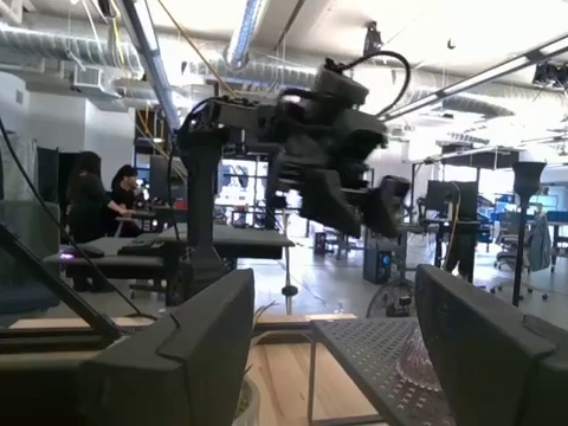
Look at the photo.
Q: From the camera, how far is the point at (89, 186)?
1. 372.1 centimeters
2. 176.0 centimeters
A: 1.
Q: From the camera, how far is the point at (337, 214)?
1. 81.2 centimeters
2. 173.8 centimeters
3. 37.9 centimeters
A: 3.
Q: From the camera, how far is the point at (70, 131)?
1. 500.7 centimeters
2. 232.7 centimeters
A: 1.
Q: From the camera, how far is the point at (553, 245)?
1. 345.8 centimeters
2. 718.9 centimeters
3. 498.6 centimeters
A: 3.
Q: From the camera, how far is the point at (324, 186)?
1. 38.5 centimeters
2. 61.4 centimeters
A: 1.
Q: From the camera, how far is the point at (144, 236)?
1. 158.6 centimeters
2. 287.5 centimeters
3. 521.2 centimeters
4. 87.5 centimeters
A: 1.
